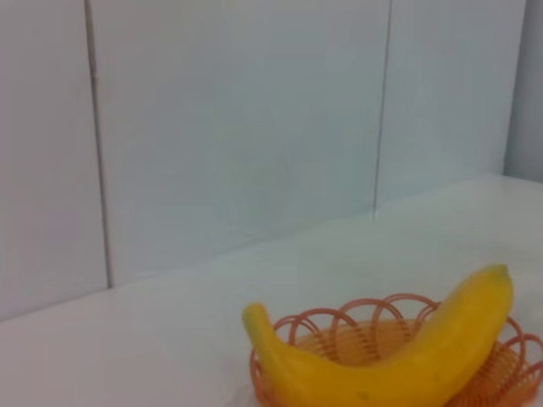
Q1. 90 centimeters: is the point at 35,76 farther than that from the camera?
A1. no

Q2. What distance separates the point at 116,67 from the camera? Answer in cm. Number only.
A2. 43.9

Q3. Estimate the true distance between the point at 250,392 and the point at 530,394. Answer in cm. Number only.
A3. 16.2

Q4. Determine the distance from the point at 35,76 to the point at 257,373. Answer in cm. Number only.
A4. 27.5

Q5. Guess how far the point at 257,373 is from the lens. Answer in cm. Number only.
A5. 27.9

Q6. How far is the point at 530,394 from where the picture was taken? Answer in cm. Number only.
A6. 27.5

